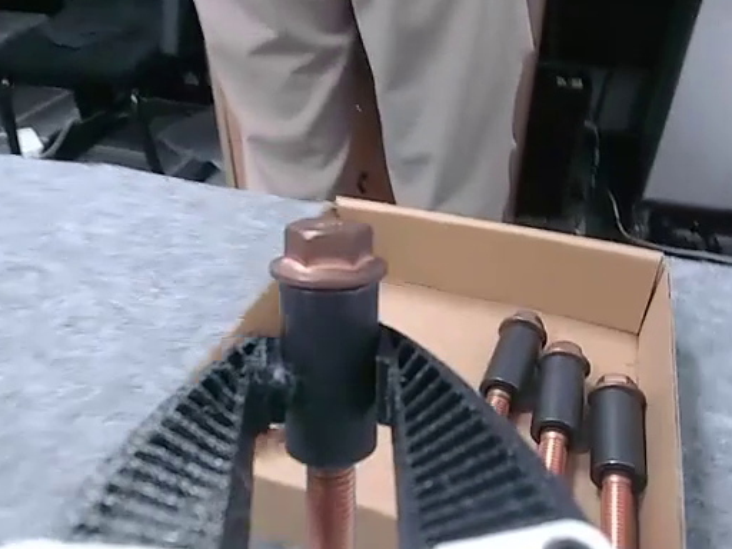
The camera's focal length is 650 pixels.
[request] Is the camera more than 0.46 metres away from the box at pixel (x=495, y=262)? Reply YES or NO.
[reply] NO
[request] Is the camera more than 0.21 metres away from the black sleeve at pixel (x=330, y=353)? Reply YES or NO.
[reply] NO
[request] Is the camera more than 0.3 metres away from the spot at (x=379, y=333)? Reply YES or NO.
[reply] NO
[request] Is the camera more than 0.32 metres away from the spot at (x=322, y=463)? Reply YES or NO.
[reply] NO
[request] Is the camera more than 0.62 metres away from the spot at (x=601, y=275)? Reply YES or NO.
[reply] NO
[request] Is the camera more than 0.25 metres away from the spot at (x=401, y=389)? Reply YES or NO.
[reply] NO
